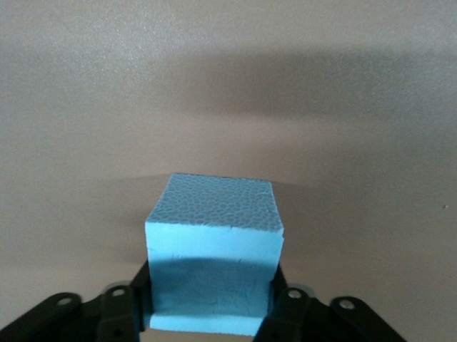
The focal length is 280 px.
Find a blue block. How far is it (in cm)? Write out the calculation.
Location: (215, 228)
Edges: (147, 250), (279, 258)
Apparent size = sqrt((279 - 147)^2 + (258 - 250)^2) = 132 px
Actual size ≈ 5.8 cm
Distance from the camera = focal length * actual size / apparent size = 280 * 5.8 / 132 = 12.3 cm
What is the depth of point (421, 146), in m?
0.16
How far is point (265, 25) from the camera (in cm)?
13.7
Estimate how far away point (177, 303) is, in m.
0.13
